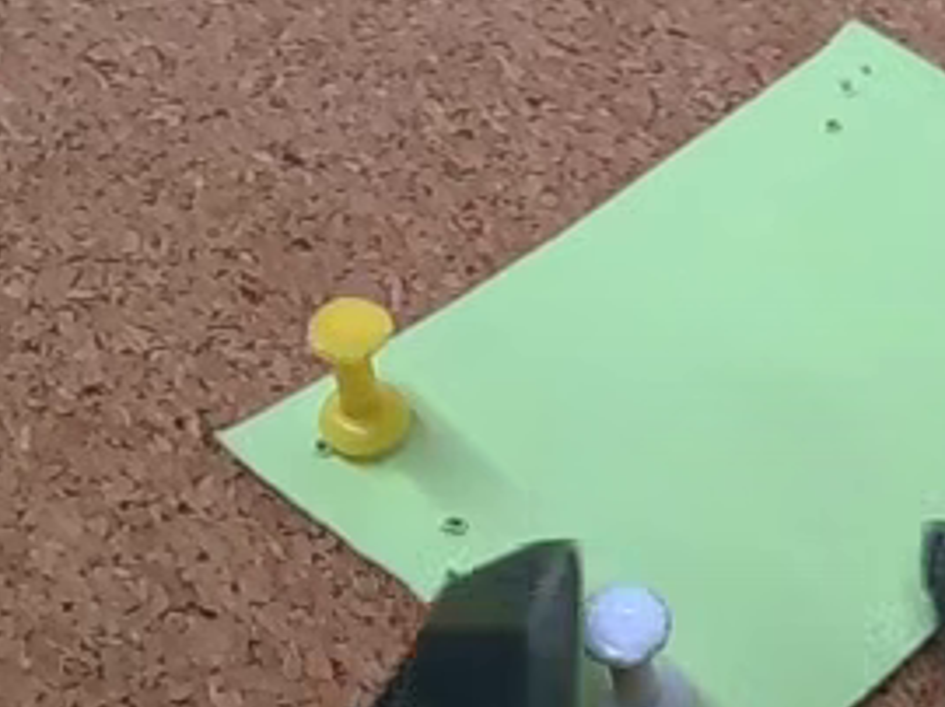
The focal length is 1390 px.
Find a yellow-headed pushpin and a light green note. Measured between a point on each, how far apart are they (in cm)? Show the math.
Yellow-headed pushpin: at (365, 414), depth ≈ 11.5 cm
Light green note: at (862, 320), depth ≈ 13.3 cm
Difference across the image ≈ 4.5 cm
Depth difference = 13.3 − 11.5 = 1.8 cm
Distance = √(difference across the image² + depth difference²) = √(4.5² + 1.8²) = 4.8 cm
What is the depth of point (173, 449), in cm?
11.6
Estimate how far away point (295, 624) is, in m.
0.107
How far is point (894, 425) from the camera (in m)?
0.125
